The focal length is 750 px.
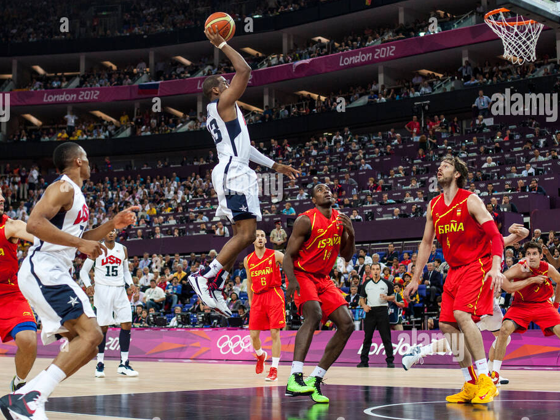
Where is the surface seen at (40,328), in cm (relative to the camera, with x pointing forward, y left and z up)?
(2588, 835, -411)

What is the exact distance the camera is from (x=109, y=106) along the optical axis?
48.4 m

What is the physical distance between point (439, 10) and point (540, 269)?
3127cm

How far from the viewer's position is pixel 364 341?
53.9 ft

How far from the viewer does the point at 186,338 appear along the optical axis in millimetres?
19944

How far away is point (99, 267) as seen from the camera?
14303 mm

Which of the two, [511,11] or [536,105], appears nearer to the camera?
[511,11]

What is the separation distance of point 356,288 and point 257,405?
37.0ft

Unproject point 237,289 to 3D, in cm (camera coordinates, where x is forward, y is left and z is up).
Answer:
(2107, 119, -224)

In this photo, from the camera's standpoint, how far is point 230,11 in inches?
1793

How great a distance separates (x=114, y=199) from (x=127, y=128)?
9.00 m

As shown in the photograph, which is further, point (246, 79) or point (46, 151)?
point (46, 151)

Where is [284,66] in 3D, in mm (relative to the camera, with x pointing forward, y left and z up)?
(40992, -226, 7786)

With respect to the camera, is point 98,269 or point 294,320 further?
point 294,320

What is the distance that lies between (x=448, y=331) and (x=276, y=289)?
229 inches

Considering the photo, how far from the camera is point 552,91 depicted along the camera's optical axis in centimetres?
3092

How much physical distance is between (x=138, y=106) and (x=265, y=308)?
36.2 m

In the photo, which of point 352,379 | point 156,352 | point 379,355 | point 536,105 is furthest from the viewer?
point 536,105

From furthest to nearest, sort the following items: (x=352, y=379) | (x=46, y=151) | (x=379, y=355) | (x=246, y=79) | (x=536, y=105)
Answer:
(x=46, y=151) → (x=536, y=105) → (x=379, y=355) → (x=352, y=379) → (x=246, y=79)

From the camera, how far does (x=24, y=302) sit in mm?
6908

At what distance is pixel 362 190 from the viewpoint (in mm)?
28137

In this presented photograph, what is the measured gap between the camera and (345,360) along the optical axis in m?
17.4

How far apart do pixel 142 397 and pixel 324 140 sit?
28157 mm
